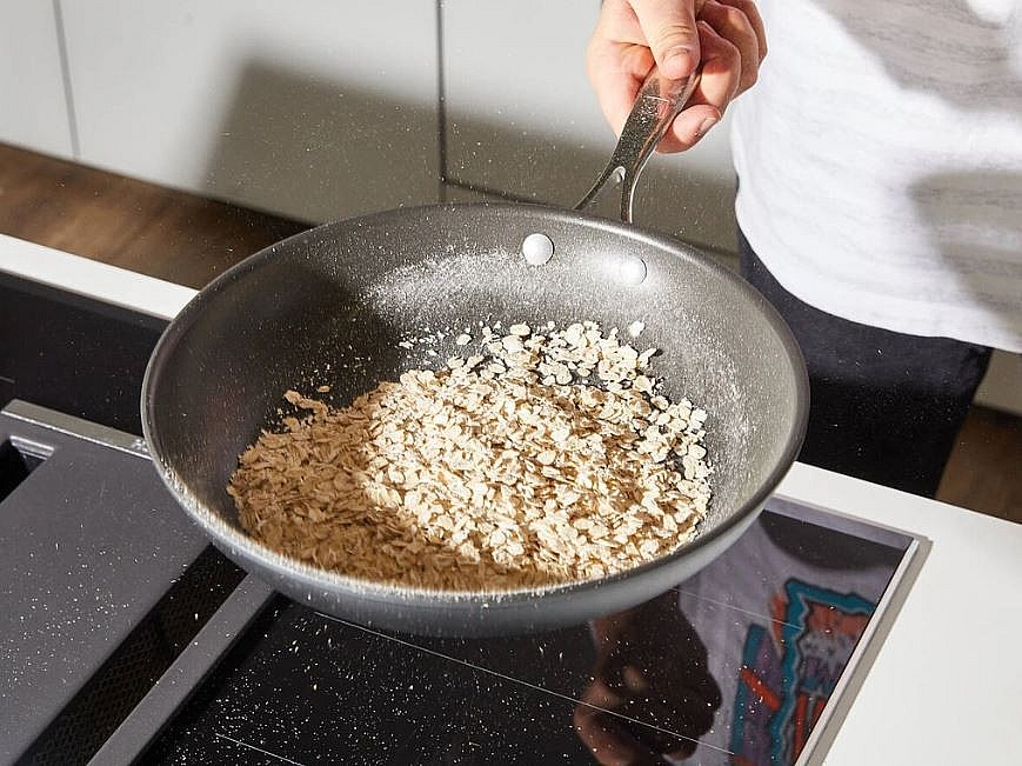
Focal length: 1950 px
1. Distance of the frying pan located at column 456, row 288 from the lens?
~955 mm.
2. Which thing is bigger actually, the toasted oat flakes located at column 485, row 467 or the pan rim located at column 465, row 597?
The pan rim.
